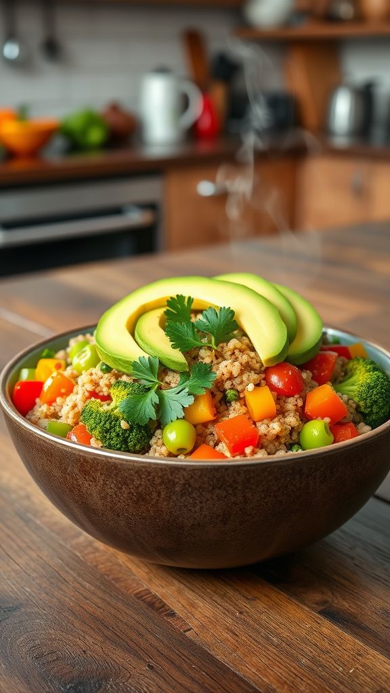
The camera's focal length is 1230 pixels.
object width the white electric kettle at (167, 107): 0.21 meters
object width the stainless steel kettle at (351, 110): 0.18 meters
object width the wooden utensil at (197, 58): 0.06 meters
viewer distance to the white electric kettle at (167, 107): 3.47 meters
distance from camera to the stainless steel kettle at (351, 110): 3.63 meters
